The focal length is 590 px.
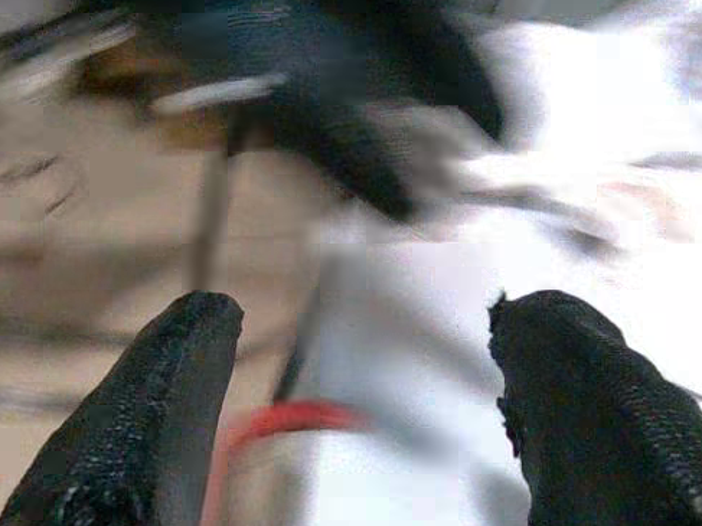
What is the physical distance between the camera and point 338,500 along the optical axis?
5.63 inches

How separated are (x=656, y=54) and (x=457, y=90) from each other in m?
0.27

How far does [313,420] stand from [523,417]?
80 mm

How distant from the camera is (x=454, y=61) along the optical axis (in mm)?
121

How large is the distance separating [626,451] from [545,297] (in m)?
0.03

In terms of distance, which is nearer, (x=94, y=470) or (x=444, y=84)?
(x=94, y=470)

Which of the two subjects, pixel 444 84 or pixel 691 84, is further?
pixel 691 84

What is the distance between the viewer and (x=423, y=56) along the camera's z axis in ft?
0.39

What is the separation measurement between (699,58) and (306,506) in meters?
0.30

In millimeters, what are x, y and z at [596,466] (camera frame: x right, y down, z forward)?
(29, 25, 71)

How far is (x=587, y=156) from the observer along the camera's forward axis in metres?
0.32

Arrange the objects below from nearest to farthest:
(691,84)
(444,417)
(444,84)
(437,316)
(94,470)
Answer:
(94,470) < (444,84) < (444,417) < (437,316) < (691,84)

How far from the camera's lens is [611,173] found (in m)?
0.30

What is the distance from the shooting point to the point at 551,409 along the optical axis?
0.08 metres

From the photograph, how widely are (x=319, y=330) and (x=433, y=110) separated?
0.09 meters

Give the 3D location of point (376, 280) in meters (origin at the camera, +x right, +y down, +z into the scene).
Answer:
(0.009, 0.006, 0.218)

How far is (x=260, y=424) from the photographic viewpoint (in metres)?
0.15

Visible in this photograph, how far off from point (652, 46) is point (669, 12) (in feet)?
0.07

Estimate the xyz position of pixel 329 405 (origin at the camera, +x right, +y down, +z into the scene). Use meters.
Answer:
(-0.007, 0.041, 0.166)

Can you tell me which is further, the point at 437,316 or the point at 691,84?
the point at 691,84

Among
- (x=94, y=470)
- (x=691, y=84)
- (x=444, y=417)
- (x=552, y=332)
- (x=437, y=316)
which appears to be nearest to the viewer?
(x=94, y=470)

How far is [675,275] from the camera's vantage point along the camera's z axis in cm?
26.6

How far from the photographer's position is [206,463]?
3.09 inches
